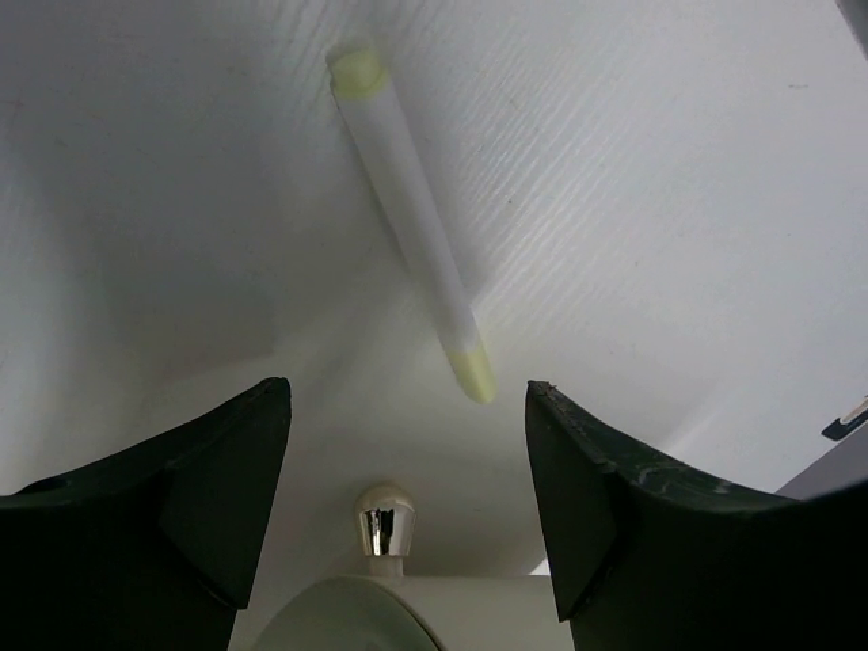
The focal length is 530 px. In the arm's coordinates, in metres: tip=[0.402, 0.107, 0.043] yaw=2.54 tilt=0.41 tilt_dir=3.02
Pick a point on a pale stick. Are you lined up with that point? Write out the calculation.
Pale stick: at (407, 217)
Spot straight below the gripper: (375, 329)
Error right in the picture: about 0.011 m
Error up in the picture: about 0.039 m
Picture right, in the arm's axes = (cos(yaw), sin(yaw)) = (cos(2.54), sin(2.54)) = (-0.824, 0.566)
Picture up, in the arm's axes = (-sin(yaw), cos(yaw)) = (-0.566, -0.824)
Move = error right * picture right + error up * picture up = 0.011 * (-0.824, 0.566) + 0.039 * (-0.566, -0.824) = (-0.031, -0.026) m
Target = tip + move = (0.402, 0.107) + (-0.031, -0.026) = (0.371, 0.081) m
Distance to move = sqrt((-0.031)^2 + (-0.026)^2) = 0.040 m
Lined up (within 0.02 m)? 0.040 >= 0.02, so no
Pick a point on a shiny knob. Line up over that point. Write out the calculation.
Shiny knob: at (384, 520)
Spot straight below the gripper: (375, 329)
Error right in the picture: about -0.007 m
Error up in the picture: about -0.085 m
Picture right, in the arm's axes = (cos(yaw), sin(yaw)) = (cos(2.54), sin(2.54)) = (-0.824, 0.566)
Picture up, in the arm's axes = (-sin(yaw), cos(yaw)) = (-0.566, -0.824)
Move = error right * picture right + error up * picture up = -0.007 * (-0.824, 0.566) + (-0.085) * (-0.566, -0.824) = (0.054, 0.066) m
Target = tip + move = (0.402, 0.107) + (0.054, 0.066) = (0.456, 0.173) m
Distance to move = sqrt(0.054^2 + 0.066^2) = 0.085 m
Lined up before the move (within 0.02 m)? 0.085 >= 0.02, so no
